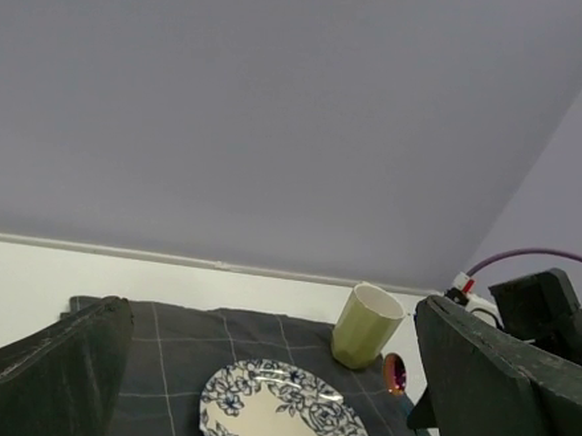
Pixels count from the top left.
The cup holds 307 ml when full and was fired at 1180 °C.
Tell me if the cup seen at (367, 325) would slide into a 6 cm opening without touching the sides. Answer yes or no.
No
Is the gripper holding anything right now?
No, nothing appears to be held.
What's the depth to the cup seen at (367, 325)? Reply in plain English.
It's about 73.3 cm away.
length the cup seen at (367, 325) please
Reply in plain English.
around 12.4 cm
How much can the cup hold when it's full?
307 ml
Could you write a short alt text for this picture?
A gripper's dark fingers reach toward a table set with a floral plate, a pale green cup and a dark checked cloth.
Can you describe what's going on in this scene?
A white surface against a plain grey wall has a dark cloth with thin pale lines spread on it, with a blue-and-white floral plate and a pale yellow-green cup on top. Two dark gripper fingers come in from the lower left and right. On the right there is also some black equipment with a purplish cable.
